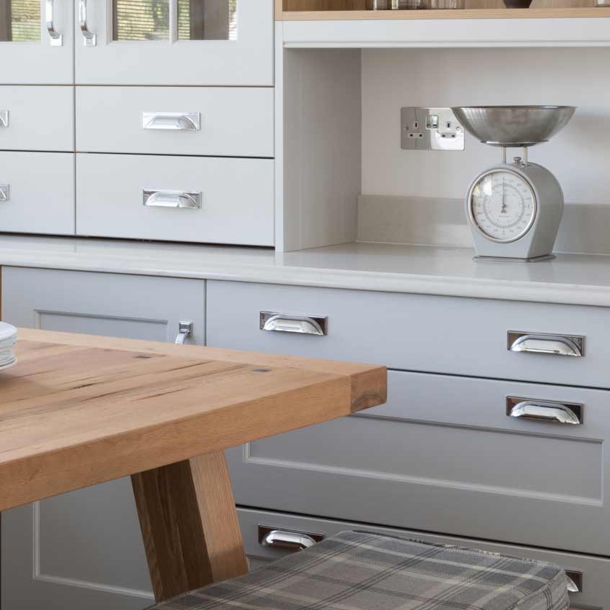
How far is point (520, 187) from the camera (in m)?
2.893
